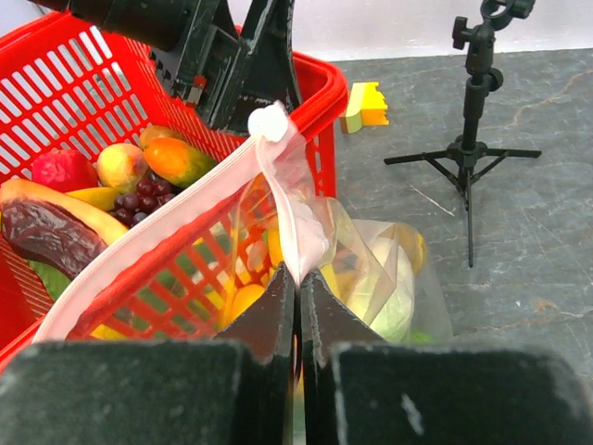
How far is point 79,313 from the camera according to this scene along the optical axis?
0.175 metres

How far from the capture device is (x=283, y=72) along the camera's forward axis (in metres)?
0.248

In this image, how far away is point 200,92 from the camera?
237 mm

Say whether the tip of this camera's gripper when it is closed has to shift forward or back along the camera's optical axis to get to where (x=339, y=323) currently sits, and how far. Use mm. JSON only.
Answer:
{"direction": "back", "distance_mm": 61}

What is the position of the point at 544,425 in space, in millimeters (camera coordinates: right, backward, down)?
(19, -29, 15)

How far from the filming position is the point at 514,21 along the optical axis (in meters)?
0.609

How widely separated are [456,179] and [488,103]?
0.169m

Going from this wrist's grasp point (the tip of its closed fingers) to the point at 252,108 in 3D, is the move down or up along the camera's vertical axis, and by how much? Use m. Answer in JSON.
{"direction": "up", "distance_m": 0.087}

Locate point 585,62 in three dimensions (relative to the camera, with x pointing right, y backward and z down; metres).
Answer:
(0.418, -0.569, -0.231)

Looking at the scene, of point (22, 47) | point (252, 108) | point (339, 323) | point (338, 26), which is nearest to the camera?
point (339, 323)

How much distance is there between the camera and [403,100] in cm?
61.2

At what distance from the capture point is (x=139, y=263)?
0.608 feet

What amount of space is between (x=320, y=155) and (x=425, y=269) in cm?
19.2

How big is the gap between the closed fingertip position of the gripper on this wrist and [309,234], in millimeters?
25

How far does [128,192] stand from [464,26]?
0.411m

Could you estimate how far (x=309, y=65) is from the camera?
284 mm

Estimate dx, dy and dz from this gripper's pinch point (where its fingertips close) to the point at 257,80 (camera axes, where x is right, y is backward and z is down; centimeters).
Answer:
(-2.4, -8.8, -10.1)

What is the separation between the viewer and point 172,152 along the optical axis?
49.4cm

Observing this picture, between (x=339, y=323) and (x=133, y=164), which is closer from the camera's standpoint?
(x=339, y=323)

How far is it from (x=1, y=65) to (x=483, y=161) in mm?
576

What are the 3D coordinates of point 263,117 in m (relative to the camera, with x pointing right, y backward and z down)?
(-0.013, -0.157, -0.041)

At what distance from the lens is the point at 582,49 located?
588mm

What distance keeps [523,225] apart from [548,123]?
0.574ft

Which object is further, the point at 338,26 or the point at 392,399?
the point at 338,26

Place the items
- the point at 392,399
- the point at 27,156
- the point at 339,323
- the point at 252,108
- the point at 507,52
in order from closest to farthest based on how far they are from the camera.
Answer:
1. the point at 392,399
2. the point at 339,323
3. the point at 252,108
4. the point at 27,156
5. the point at 507,52

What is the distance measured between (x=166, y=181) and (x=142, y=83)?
0.467ft

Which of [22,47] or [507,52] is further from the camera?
[507,52]
